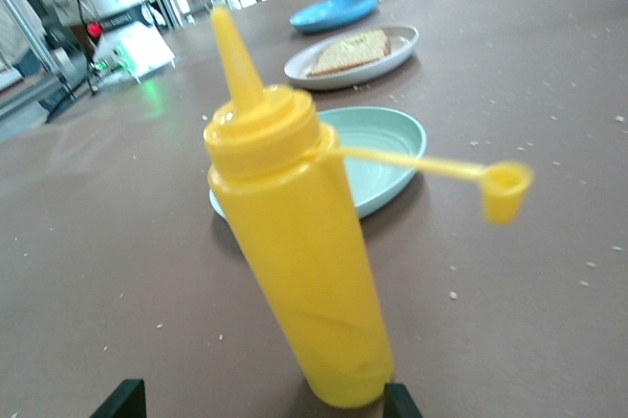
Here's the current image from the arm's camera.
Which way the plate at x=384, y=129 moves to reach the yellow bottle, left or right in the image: left.
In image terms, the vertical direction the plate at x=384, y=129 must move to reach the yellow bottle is down.
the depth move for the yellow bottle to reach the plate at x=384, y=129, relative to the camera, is farther
